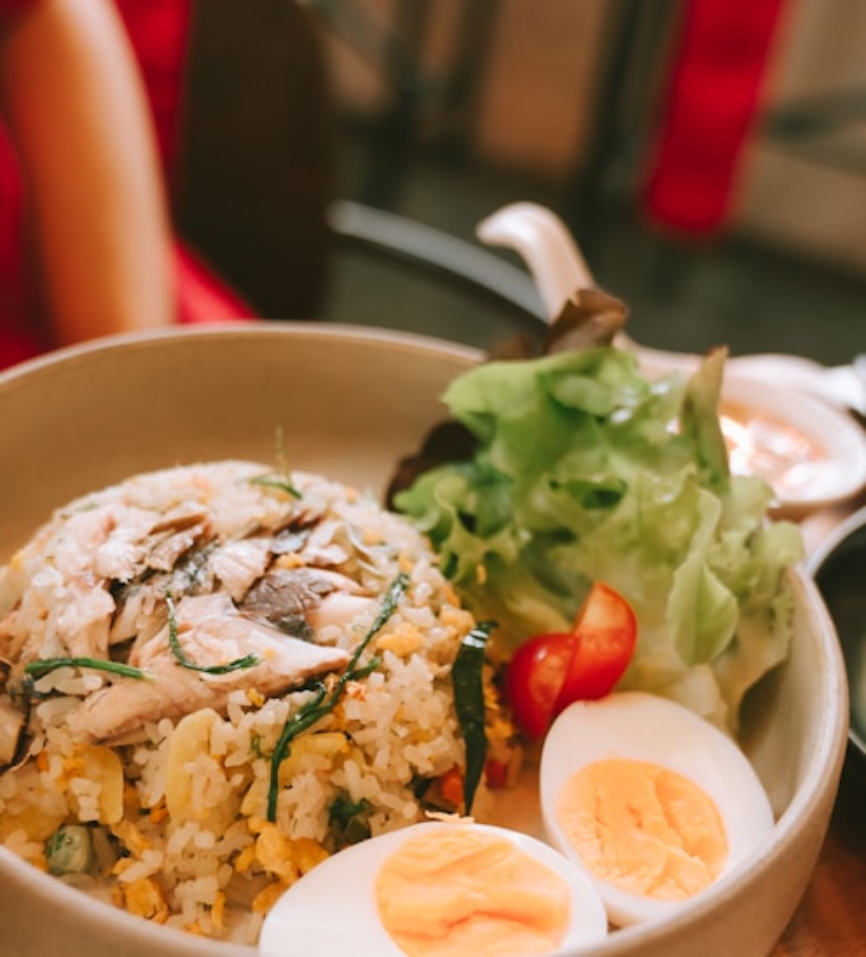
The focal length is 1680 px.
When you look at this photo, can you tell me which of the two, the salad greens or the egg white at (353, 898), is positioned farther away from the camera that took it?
salad greens
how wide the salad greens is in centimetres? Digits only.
7.2
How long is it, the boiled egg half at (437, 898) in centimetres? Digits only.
5.0
